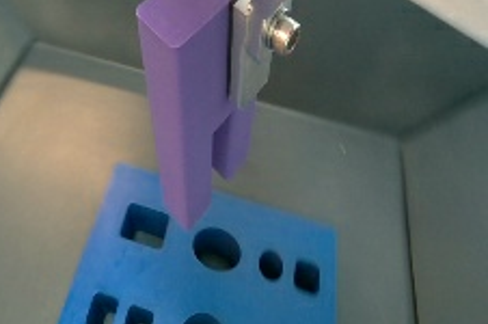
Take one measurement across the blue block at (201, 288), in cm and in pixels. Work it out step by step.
True span ≈ 23.1 cm
Opposite edges: (72, 288), (333, 288)
Span in the image = 333 − 72 = 261 px
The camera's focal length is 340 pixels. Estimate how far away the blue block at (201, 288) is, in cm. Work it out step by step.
Depth = focal length × true span / span in the image = 340 × 23.1 / 261 = 30.1 cm
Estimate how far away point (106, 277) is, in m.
0.30
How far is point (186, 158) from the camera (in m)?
0.14
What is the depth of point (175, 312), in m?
0.29
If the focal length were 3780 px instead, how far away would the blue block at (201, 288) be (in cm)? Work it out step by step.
Depth = focal length × true span / span in the image = 3780 × 23.1 / 261 = 334.6 cm
